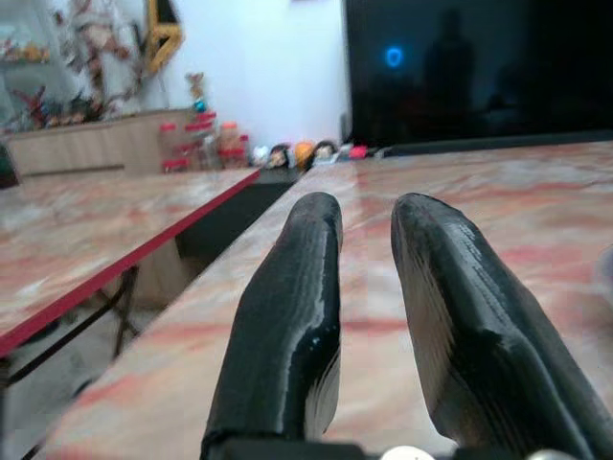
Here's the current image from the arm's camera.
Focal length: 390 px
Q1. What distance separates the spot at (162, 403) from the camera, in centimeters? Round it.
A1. 25 cm

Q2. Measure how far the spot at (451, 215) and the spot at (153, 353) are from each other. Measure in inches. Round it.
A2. 11 in

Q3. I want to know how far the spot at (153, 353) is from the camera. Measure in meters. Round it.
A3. 0.30 m

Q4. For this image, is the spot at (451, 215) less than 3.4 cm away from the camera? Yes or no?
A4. no

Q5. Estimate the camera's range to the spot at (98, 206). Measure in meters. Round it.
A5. 0.89 m

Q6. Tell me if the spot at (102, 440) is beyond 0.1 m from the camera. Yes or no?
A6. yes

